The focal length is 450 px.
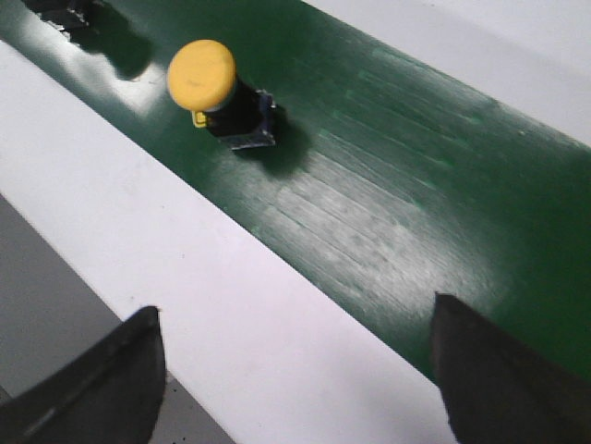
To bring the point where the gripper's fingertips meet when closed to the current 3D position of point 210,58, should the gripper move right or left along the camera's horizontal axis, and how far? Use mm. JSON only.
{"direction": "left", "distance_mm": 42}

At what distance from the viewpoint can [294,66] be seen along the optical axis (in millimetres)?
303

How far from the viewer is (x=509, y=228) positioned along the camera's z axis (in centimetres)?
24.4

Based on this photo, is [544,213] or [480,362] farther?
[544,213]

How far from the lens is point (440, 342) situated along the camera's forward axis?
0.108m

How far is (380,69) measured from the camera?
284mm

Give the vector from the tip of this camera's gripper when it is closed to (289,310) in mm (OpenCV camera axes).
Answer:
(-6, 43, 227)

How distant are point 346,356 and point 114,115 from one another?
24.5 centimetres

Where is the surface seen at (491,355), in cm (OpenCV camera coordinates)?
(3.6, 2.6, 8.4)

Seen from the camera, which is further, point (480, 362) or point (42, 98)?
point (42, 98)

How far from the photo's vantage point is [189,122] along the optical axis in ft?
1.046

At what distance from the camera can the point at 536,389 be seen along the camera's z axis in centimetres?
7.2

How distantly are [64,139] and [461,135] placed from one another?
0.364 m

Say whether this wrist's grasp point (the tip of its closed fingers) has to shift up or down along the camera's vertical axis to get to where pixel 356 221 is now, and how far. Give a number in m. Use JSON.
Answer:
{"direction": "up", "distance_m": 0.026}

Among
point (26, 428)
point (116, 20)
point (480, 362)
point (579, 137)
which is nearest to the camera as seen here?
point (26, 428)

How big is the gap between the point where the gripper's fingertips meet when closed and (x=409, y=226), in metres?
0.158

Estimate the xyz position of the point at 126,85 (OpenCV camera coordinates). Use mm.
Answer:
(-124, -94, 342)

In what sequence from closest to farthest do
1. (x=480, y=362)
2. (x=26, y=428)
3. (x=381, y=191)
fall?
(x=26, y=428) < (x=480, y=362) < (x=381, y=191)

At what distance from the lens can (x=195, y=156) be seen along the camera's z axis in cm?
31.2

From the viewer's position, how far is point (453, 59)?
0.344m

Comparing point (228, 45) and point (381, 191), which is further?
point (228, 45)

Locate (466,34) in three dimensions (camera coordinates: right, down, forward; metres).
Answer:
(0.131, -0.133, 0.345)

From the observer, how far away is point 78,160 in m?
0.430

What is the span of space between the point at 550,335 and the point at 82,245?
1.202ft

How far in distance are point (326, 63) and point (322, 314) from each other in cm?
17.7

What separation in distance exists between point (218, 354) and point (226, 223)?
0.103 meters

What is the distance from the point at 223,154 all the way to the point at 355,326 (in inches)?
6.02
